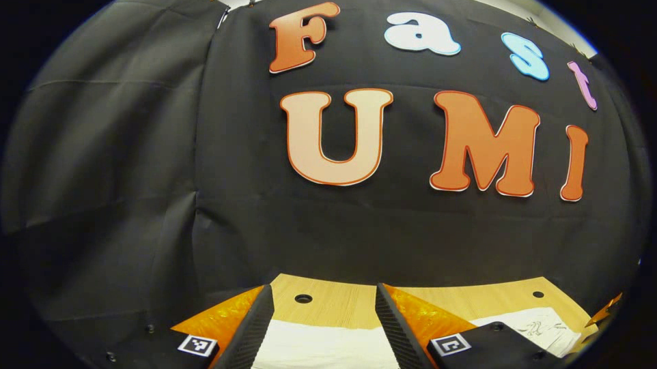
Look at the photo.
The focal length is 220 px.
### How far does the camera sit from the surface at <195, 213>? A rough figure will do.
62 cm.

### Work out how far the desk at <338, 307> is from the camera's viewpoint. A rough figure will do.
54 cm.

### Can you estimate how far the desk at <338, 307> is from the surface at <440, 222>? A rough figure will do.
41 cm.

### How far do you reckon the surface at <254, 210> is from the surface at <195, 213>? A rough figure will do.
21 cm.

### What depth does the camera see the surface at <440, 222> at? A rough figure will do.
57 cm.

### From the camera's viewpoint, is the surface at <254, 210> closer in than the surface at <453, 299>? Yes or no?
No.

